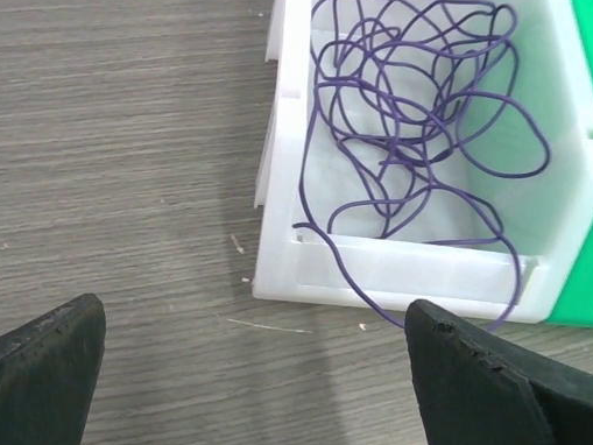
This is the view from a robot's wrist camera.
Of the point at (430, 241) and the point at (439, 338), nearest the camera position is the point at (439, 338).
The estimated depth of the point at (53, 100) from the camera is 25 cm.
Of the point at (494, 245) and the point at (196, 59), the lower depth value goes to the point at (494, 245).
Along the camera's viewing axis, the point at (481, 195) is 25 cm out.
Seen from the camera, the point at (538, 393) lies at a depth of 8 cm.
